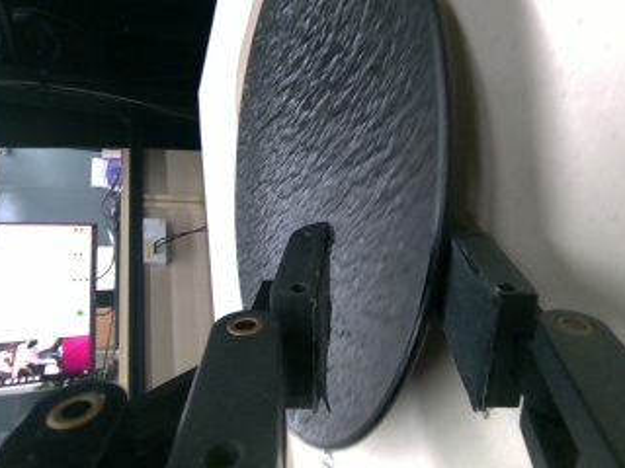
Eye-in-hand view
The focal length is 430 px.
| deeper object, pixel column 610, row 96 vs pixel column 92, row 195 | pixel column 92, row 195 |
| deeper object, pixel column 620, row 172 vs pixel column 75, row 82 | pixel column 75, row 82 |
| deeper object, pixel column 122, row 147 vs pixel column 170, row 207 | pixel column 170, row 207 |
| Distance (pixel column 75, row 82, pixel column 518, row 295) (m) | 1.62 |
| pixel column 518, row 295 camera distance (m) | 0.07 |
